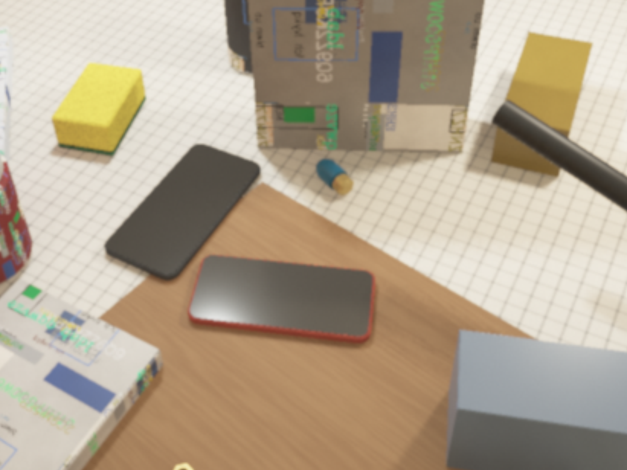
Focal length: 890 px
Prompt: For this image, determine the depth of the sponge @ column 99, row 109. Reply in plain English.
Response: The camera is 33.6 inches from the sponge @ column 99, row 109.

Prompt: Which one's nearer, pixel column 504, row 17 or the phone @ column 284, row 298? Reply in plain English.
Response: The phone @ column 284, row 298 is in front.

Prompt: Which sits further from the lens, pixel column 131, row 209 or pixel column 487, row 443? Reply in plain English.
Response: The farther one is pixel column 131, row 209.

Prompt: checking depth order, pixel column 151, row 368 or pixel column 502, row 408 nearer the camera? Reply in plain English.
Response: The nearer one is pixel column 502, row 408.

